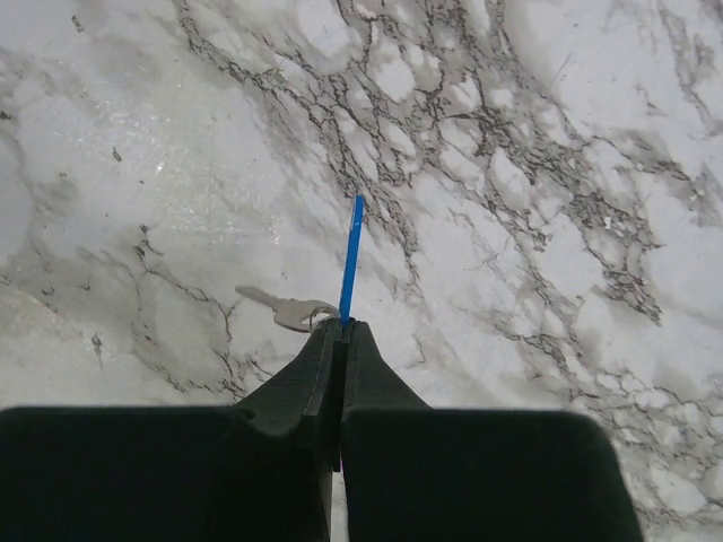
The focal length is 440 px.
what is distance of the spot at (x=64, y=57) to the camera 18.0 cm
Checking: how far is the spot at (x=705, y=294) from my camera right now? 33.4 cm
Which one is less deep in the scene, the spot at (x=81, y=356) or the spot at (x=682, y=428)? the spot at (x=81, y=356)
